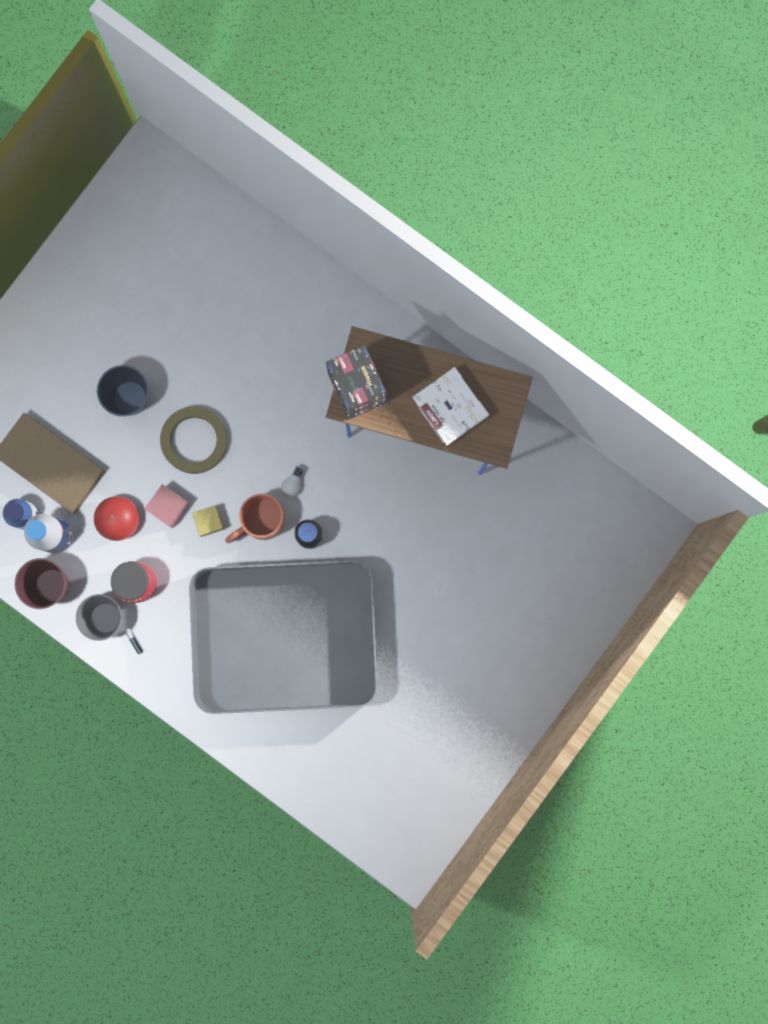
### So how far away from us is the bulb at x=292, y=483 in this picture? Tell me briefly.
In camera coordinates, the bulb at x=292, y=483 has a depth of 2.99 metres.

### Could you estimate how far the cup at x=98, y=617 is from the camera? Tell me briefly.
From the viewpoint of this photo, the cup at x=98, y=617 is 3.00 metres away.

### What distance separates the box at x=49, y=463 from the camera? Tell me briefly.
The camera is separated from the box at x=49, y=463 by 2.98 metres.

